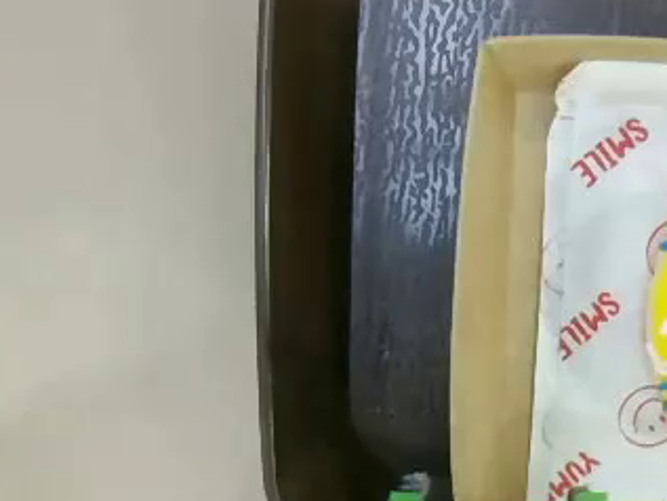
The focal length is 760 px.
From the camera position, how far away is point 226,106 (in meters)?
0.417

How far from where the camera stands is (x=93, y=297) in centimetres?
45.4

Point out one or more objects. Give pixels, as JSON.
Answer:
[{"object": "brown cardboard box", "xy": [493, 346]}, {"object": "white paper liner", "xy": [598, 238]}]

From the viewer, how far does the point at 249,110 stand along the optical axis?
414 millimetres

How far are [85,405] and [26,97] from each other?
195mm

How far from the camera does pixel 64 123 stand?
0.439 meters

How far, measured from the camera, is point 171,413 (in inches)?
17.99

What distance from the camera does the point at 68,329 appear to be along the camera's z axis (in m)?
0.461

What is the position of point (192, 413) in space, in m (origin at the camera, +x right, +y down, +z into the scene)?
(-0.088, 0.097, 0.454)

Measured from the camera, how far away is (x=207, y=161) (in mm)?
425

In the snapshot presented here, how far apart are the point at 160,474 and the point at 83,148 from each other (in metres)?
0.207

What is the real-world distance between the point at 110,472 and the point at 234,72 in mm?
263

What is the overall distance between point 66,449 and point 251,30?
29.0 cm

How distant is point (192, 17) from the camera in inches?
16.24

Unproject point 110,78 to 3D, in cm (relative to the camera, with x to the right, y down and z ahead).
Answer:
(-13.2, -10.1, 42.9)
